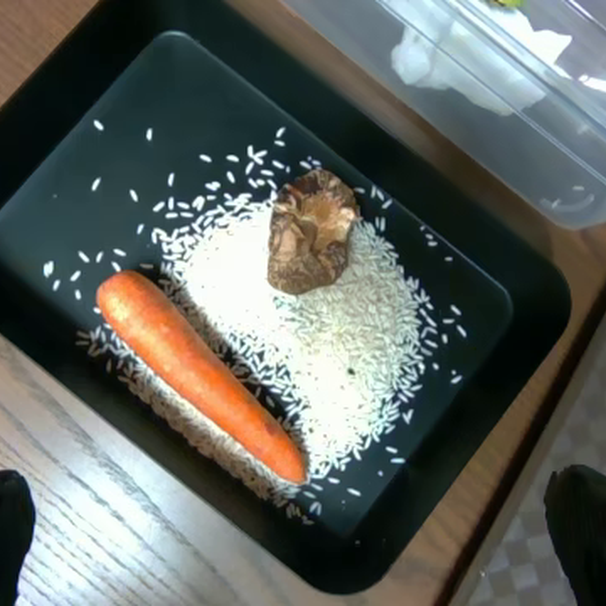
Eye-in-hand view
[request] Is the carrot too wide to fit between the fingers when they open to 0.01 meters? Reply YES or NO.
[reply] YES
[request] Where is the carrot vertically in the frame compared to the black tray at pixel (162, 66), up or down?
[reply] down
